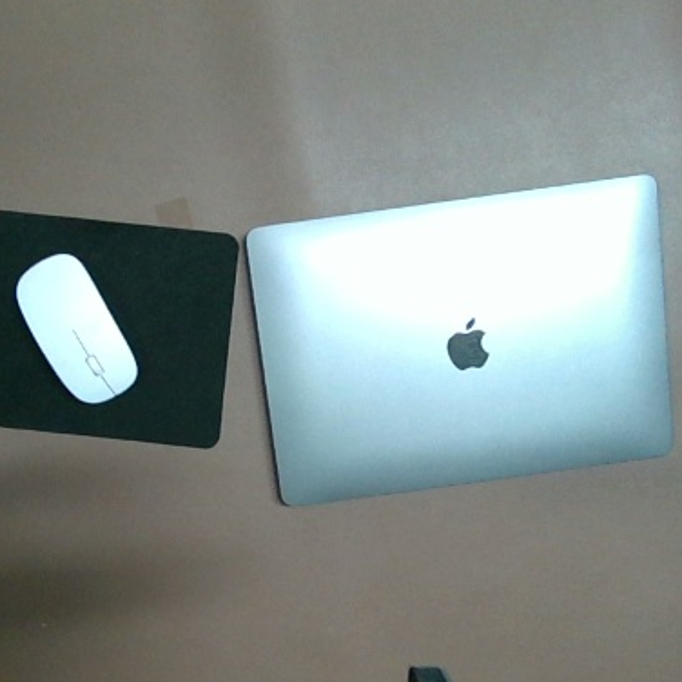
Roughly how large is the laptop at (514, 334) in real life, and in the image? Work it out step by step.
Actual size ≈ 30.2 cm
Opposite edges: (264, 368), (663, 314)
Size in pixels = √((663 - 264)² + (368 - 314)²) = 403 px
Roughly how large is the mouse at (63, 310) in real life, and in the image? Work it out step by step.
Actual size ≈ 11.0 cm
Opposite edges: (38, 264), (112, 397)
Size in pixels = √((112 - 38)² + (397 - 264)²) = 152 px
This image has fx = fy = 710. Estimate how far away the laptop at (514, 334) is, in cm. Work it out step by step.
Depth = focal length × actual size / size in pixels = 710 × 30.2 / 403 = 53.2 cm
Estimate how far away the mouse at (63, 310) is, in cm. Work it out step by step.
Depth = focal length × actual size / size in pixels = 710 × 11.0 / 152 = 51.4 cm
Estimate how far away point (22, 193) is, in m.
0.516
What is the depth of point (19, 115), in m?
0.509
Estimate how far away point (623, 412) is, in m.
0.533
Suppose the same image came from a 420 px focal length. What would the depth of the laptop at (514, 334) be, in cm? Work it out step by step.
Depth = focal length × actual size / size in pixels = 420 × 30.2 / 403 = 31.5 cm
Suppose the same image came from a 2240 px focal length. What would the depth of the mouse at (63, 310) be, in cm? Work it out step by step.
Depth = focal length × actual size / size in pixels = 2240 × 11.0 / 152 = 162.1 cm
